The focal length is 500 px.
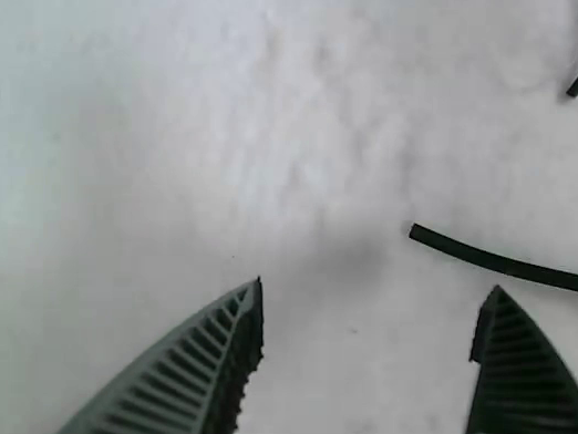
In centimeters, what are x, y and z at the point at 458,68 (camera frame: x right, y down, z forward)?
(5.5, -4.8, 16.3)

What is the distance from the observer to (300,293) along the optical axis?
0.159 metres

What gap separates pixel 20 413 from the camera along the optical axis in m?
0.162

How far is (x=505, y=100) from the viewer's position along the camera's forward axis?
160mm

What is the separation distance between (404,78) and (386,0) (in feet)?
0.093

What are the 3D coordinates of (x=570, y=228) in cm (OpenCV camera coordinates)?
(8.4, 0.3, 15.3)

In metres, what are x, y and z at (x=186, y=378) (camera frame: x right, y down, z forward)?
(-0.019, 0.029, 0.094)

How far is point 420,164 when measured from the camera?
16.0 centimetres

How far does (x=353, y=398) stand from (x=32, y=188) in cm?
12.8

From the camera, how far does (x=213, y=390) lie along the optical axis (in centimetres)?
9.2

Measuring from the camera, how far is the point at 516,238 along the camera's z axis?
15.4 cm

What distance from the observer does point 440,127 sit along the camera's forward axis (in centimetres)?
16.1

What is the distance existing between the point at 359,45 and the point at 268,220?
66 mm

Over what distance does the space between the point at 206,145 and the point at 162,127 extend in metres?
0.017

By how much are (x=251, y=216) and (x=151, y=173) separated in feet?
0.126

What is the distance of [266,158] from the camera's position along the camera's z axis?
0.167 m

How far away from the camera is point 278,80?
17.0 centimetres

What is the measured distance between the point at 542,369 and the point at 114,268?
128mm

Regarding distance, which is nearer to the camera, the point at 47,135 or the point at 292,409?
the point at 292,409

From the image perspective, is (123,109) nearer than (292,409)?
No
